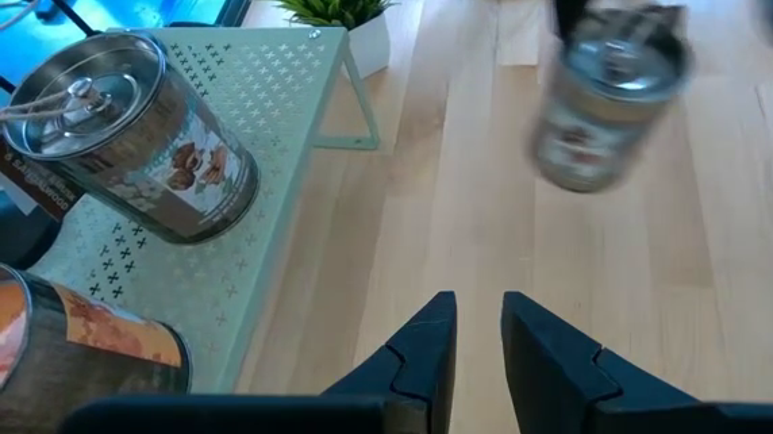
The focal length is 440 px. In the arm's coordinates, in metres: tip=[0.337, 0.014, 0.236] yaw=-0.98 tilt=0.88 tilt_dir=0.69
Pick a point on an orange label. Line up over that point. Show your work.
Orange label: at (103, 326)
Going straight down, the gripper lands at: (490, 425)
Offset right in the image: about -0.155 m
Offset up in the image: about 0.018 m
Image right, in the arm's axes = (cos(yaw), sin(yaw)) = (cos(-0.98), sin(-0.98)) = (0.557, -0.830)
Image up, in the arm's axes = (-sin(yaw), cos(yaw)) = (0.830, 0.557)
Move = offset right * image right + offset up * image up = -0.155 * (0.557, -0.830) + 0.018 * (0.830, 0.557) = (-0.071, 0.139) m
Goal = tip + move = (0.337, 0.014) + (-0.071, 0.139) = (0.266, 0.153) m
Distance to move = sqrt((-0.071)^2 + 0.139^2) = 0.156 m
Lined up before the move (within 0.02 m)? 0.156 >= 0.02, so no
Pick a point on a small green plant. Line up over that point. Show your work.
Small green plant: at (322, 6)
Going straight down, the gripper lands at: (490, 425)
Offset right in the image: about -0.131 m
Offset up in the image: about 0.345 m
Image right, in the arm's axes = (cos(yaw), sin(yaw)) = (cos(-0.98), sin(-0.98)) = (0.557, -0.830)
Image up, in the arm's axes = (-sin(yaw), cos(yaw)) = (0.830, 0.557)
Move = offset right * image right + offset up * image up = -0.131 * (0.557, -0.830) + 0.345 * (0.830, 0.557) = (0.213, 0.301) m
Goal = tip + move = (0.337, 0.014) + (0.213, 0.301) = (0.550, 0.315) m
Distance to move = sqrt(0.213^2 + 0.301^2) = 0.369 m
Lined up before the move (within 0.02 m)? 0.369 >= 0.02, so no
